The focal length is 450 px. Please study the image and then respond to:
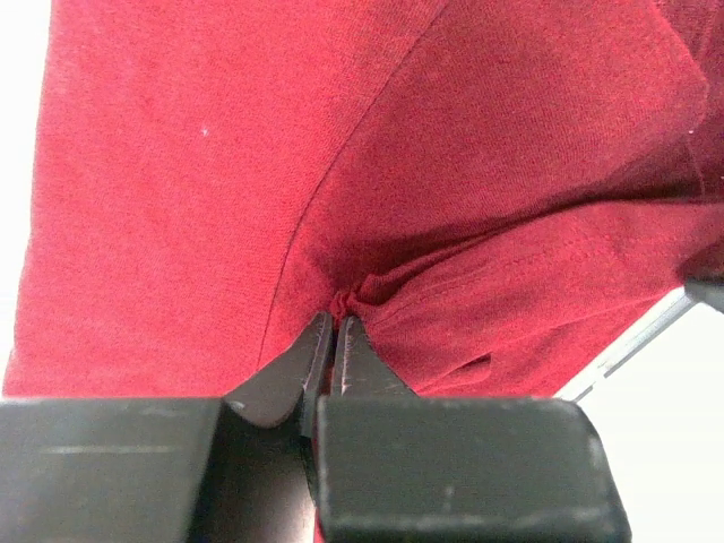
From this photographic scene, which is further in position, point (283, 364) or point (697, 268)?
point (697, 268)

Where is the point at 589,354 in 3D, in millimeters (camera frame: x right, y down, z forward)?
(106, 35, 198)

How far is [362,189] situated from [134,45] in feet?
0.232

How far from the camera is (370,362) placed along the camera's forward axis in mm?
100

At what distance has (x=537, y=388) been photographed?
21.0cm

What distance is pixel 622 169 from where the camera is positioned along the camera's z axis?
132mm

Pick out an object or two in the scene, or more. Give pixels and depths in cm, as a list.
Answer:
- maroon cloth [203,170]: 13.2 cm

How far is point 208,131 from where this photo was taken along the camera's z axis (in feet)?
0.412

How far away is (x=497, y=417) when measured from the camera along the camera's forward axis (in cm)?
3.4

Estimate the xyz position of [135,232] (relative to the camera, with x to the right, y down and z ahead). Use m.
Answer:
(-0.070, -0.014, 0.142)

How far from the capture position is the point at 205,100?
4.76 inches

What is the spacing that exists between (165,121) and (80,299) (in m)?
0.073

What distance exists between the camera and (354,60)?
4.46 inches

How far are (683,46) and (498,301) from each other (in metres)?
0.086

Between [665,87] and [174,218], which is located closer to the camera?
[665,87]

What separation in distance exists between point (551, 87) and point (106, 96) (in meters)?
0.118

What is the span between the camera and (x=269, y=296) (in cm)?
15.7
